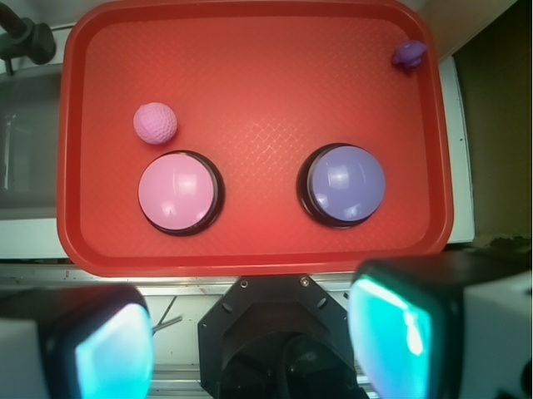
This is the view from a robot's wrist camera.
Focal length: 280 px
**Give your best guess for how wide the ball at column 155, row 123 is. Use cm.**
4.1

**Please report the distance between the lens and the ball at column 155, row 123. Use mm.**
257

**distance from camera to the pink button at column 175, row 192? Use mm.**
251

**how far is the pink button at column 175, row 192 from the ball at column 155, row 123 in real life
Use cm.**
7.0

